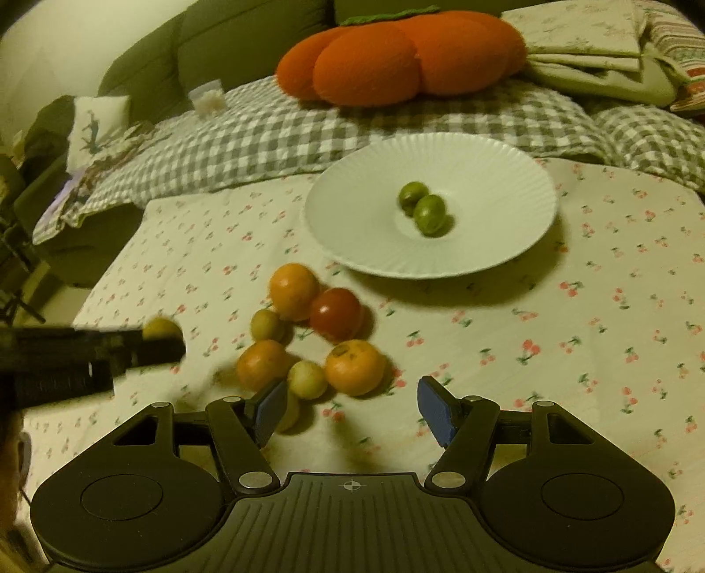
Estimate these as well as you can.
closest to lens, the grey checked cushion or the orange pumpkin pillow: The orange pumpkin pillow.
nearest pick (the red tomato, the white ribbed plate): The red tomato.
3D dist the white ribbed plate at column 484, row 176 to the orange pumpkin pillow at column 396, row 53: 7 inches.
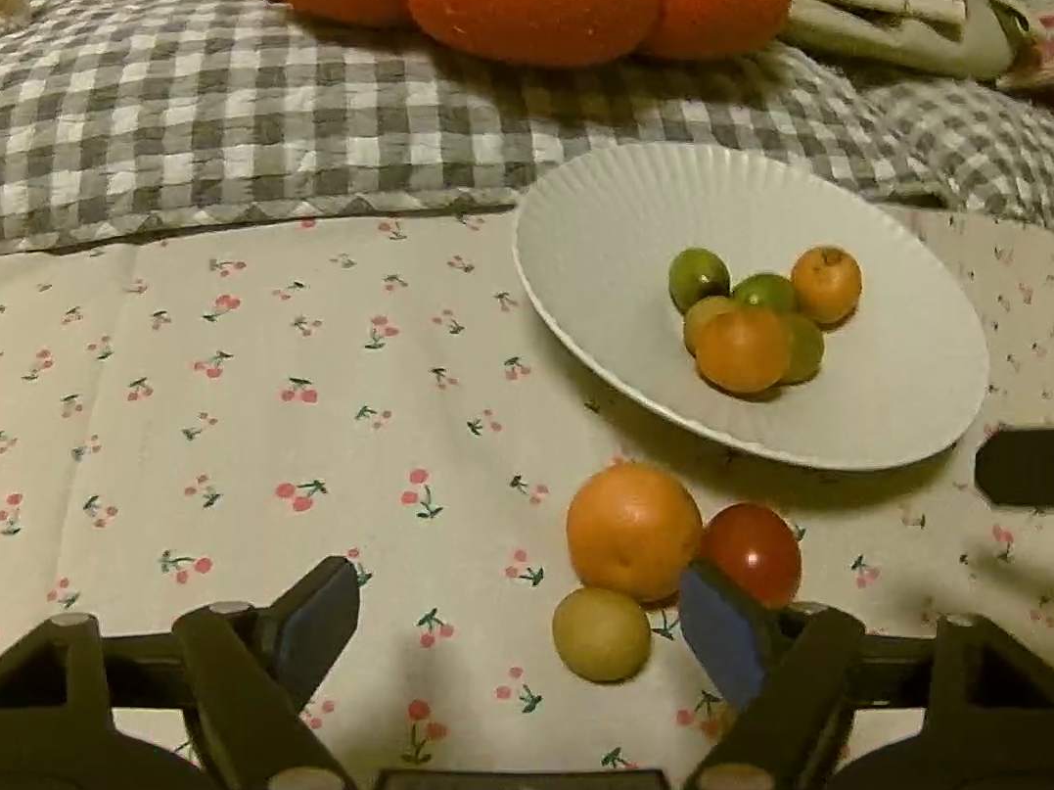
closest to lens, the grey checked blanket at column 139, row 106 or the cherry-print cloth: The cherry-print cloth.
nearest pick (the white ribbed plate, the red tomato): The red tomato.
3D dist the cherry-print cloth at column 139, row 429 to the grey checked blanket: 7 inches.
